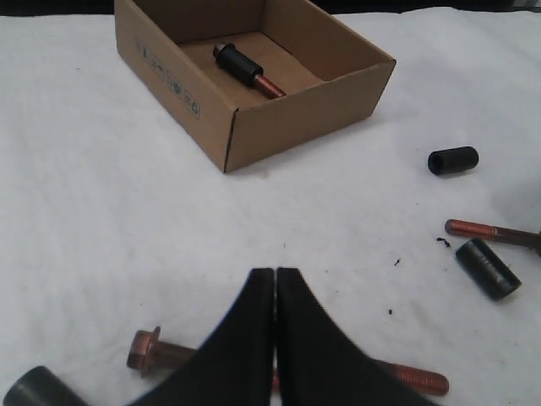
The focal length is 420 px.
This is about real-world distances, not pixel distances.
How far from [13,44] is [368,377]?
33.9cm

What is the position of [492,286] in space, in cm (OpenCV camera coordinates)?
(12.2, 5.6, 23.3)

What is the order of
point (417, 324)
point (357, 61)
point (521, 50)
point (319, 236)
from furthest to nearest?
1. point (521, 50)
2. point (357, 61)
3. point (319, 236)
4. point (417, 324)

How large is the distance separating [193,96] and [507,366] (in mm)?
224

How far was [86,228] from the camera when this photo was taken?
0.21 metres

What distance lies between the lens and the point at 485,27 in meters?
0.54

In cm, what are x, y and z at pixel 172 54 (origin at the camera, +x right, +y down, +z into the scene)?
(-6.1, -8.1, 25.9)

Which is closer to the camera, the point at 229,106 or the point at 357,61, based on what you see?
the point at 229,106

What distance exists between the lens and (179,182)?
24.9 centimetres

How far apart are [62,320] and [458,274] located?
0.21 m

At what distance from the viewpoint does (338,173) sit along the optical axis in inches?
11.23

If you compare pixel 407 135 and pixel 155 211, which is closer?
pixel 155 211

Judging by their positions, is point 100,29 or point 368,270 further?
point 100,29

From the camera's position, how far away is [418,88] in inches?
15.55

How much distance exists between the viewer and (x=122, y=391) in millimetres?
166

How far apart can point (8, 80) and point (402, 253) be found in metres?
0.27

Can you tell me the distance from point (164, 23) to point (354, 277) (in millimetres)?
242

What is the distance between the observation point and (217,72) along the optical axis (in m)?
0.34

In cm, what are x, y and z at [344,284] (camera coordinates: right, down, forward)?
(3.9, 5.3, 22.3)

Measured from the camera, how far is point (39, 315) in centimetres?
17.9

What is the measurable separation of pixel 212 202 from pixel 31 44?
7.62 inches

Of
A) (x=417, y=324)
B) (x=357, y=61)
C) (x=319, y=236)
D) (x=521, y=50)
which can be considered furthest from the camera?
(x=521, y=50)

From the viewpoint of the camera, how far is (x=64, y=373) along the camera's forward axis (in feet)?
0.54
